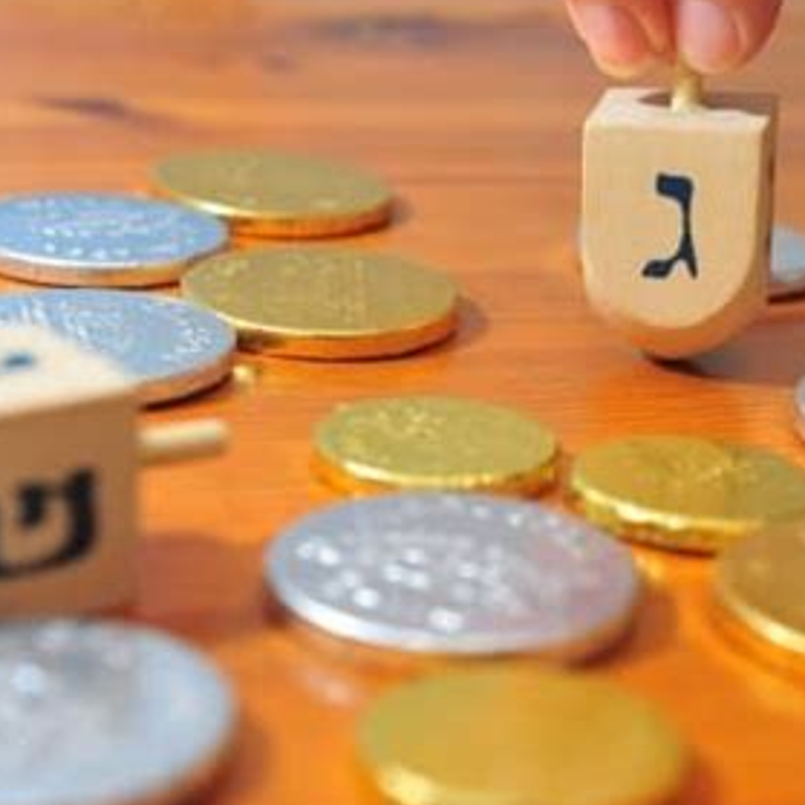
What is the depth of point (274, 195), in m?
0.551
